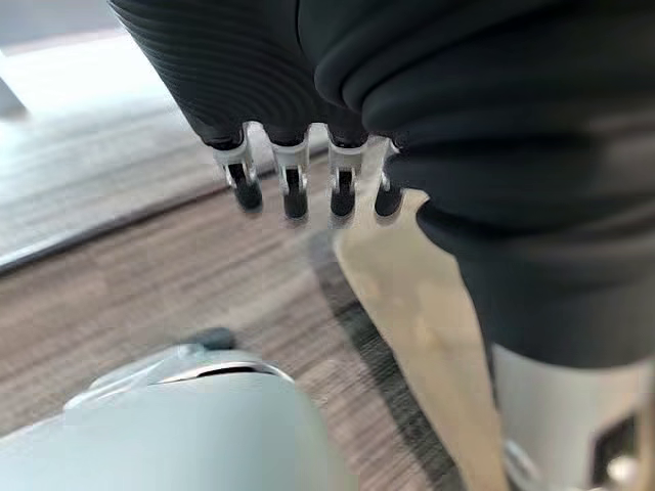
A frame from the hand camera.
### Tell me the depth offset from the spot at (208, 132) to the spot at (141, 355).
about 424 mm

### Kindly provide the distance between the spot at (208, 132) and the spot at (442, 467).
about 615 mm

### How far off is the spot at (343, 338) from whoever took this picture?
about 598 mm

